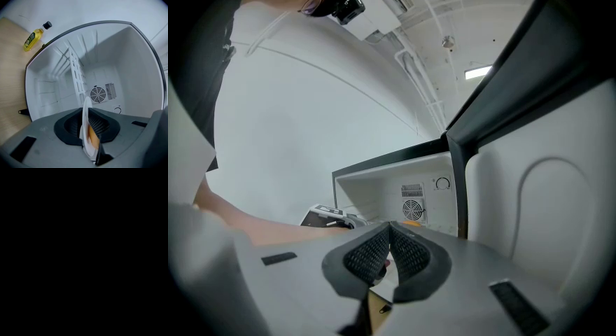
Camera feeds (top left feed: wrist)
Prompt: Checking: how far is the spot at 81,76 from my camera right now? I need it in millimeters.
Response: 189 mm

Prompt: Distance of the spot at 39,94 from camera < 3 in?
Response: no

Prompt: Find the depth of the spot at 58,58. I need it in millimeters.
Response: 162 mm

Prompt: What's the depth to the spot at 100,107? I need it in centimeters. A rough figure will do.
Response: 25 cm

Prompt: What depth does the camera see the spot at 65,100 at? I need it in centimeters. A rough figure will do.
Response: 29 cm

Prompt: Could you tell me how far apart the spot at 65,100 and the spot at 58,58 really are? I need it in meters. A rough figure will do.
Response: 0.23 m

